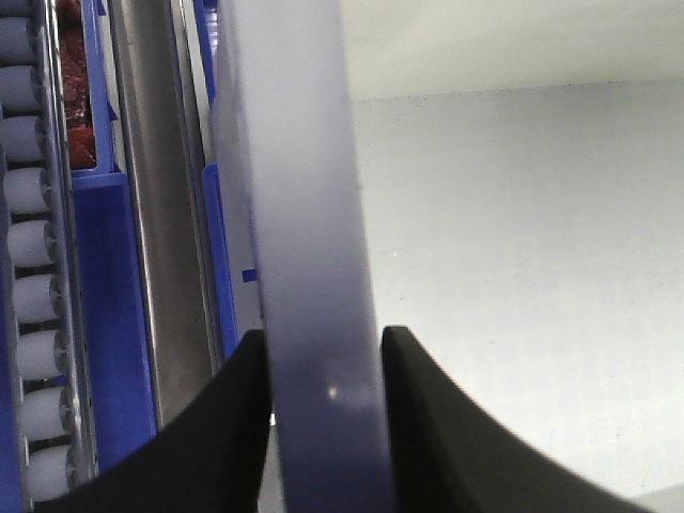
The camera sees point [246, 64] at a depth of 8 cm.
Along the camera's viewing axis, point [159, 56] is 35 cm out.
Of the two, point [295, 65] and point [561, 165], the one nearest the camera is point [295, 65].
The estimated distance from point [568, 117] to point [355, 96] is 13 cm.
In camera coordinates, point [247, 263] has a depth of 29 cm.
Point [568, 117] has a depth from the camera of 31 cm.
